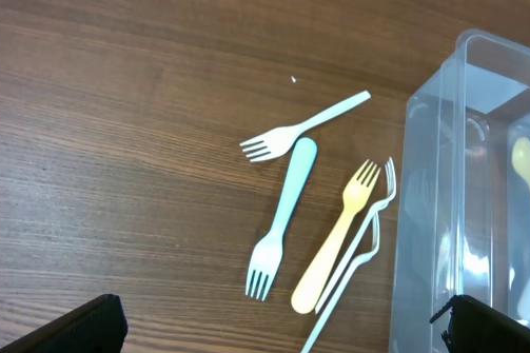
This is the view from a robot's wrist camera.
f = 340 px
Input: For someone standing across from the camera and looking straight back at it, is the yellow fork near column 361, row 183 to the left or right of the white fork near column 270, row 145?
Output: Left
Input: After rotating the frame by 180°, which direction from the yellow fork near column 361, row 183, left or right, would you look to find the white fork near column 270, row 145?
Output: Right
